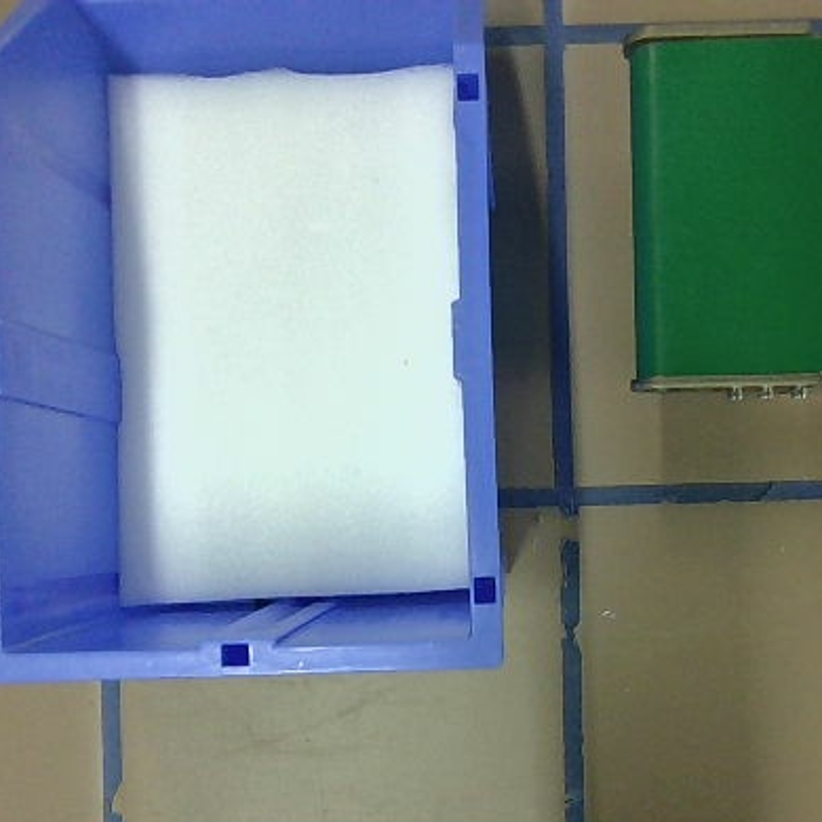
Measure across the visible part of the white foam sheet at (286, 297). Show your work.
Physical span ≈ 25.2 cm
Edges: (280, 73), (295, 595)
Span in pixels = √((295 - 280)² + (595 - 73)²) = 522 px
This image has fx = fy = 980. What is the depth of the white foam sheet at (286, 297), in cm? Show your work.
Distance = focal length × physical span / span in pixels = 980 × 25.2 / 522 = 47.3 cm
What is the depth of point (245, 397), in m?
0.469
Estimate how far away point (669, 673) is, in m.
0.506
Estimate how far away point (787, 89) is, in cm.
43.3
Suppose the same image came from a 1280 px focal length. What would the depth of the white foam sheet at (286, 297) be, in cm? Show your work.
Distance = focal length × physical span / span in pixels = 1280 × 25.2 / 522 = 61.8 cm
